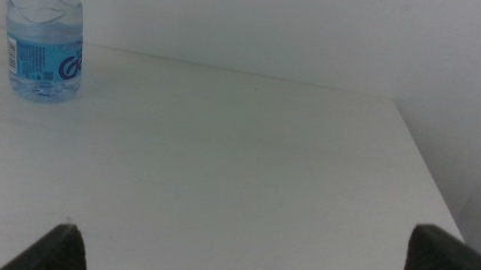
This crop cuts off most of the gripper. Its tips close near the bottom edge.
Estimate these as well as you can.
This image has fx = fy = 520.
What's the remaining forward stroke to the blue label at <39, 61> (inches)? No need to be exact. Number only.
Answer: 15
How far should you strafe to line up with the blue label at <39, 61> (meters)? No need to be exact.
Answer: left: 0.17
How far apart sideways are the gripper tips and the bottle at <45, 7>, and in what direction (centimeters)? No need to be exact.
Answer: left: 16
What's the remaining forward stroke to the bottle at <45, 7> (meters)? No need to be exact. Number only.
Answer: 0.36
